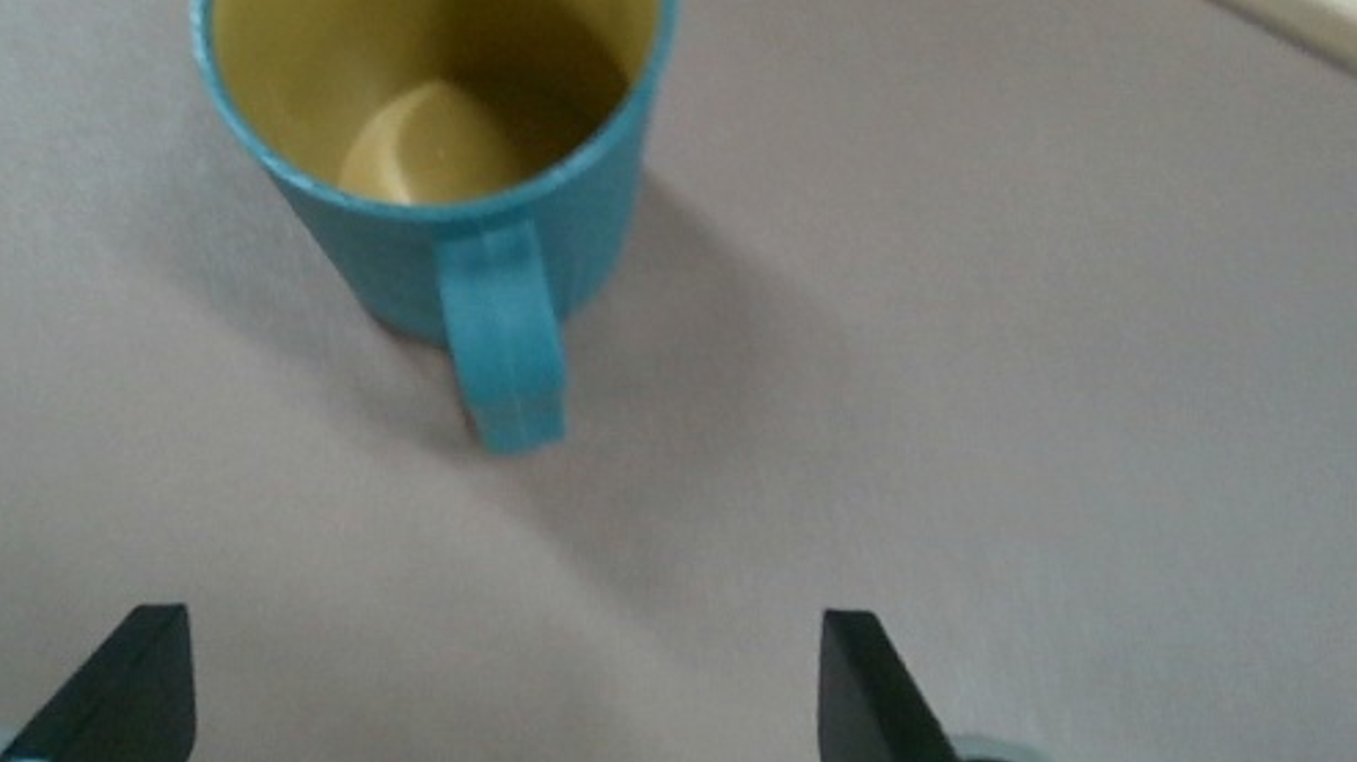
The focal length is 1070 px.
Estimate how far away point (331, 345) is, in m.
0.258
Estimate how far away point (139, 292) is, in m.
0.262
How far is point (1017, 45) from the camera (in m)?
0.288
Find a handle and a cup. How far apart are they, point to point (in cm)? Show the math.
Handle: pixel (499, 317), depth ≈ 17.0 cm
Cup: pixel (433, 1), depth ≈ 24.0 cm
Gap in the image plane ≈ 7.1 cm
Depth gap = 24.0 − 17.0 = 7.0 cm
Total distance = √(gap in the image plane² + depth gap²) = √(7.1² + 7.0²) = 10.0 cm
